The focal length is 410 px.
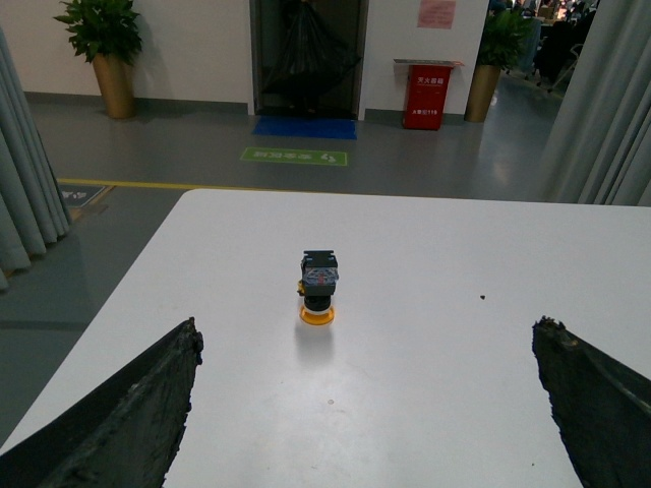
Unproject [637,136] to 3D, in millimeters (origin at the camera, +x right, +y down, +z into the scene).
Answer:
(945, -344, 1218)

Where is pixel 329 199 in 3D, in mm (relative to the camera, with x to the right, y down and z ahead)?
(7, -87, 706)

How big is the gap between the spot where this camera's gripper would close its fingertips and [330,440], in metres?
0.24

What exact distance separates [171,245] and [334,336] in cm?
28.2

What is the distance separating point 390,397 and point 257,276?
0.23 m

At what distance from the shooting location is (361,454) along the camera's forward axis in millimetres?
300

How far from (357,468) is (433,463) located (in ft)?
0.19

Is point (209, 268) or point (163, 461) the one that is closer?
point (163, 461)

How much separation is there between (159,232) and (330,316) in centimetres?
31.1

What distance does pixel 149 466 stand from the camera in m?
0.08

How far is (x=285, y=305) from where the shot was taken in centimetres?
45.5

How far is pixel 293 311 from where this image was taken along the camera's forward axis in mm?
446

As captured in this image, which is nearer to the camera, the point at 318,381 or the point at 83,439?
the point at 83,439

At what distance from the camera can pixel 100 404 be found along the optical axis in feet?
0.23

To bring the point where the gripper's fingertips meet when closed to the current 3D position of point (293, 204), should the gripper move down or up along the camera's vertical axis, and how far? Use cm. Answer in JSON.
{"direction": "up", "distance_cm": 9.7}

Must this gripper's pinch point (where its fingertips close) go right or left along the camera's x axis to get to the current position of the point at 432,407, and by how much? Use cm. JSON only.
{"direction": "right", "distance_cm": 8.2}

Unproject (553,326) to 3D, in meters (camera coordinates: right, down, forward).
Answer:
(0.054, 0.018, 0.096)

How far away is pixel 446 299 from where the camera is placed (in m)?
0.48

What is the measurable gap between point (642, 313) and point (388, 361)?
32.6 centimetres

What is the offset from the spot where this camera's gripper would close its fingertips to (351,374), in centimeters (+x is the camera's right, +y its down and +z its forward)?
(1.5, 9.2, 26.7)

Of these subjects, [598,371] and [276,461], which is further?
[276,461]

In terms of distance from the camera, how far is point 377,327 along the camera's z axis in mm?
427

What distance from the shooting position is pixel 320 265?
1.291 ft

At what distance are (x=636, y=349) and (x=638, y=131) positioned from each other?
1114 millimetres

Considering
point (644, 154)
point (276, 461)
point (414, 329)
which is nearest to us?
point (276, 461)

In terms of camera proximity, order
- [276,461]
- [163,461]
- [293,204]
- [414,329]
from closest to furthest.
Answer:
[163,461] → [276,461] → [414,329] → [293,204]

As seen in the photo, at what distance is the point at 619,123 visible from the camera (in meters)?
1.24
